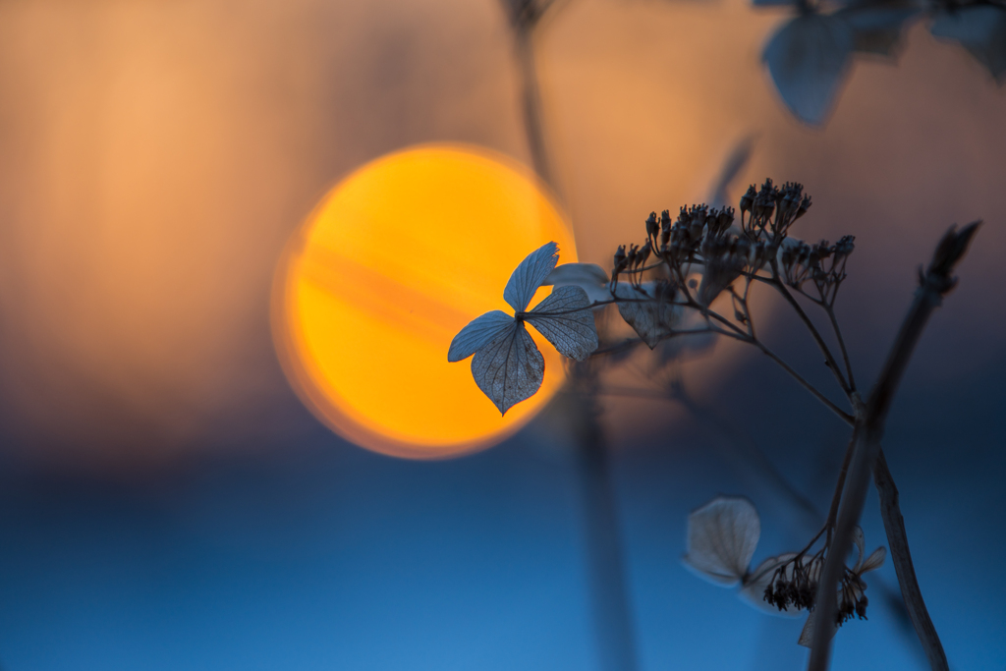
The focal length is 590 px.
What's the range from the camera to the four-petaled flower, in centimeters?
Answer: 9.9
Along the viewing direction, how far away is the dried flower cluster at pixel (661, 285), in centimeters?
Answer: 10.6
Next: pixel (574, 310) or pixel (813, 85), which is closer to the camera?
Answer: pixel (574, 310)
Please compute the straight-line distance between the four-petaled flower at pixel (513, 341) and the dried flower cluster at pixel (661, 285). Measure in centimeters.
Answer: 3.0
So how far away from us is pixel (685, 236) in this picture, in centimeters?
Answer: 10.4
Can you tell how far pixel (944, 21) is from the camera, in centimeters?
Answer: 11.4
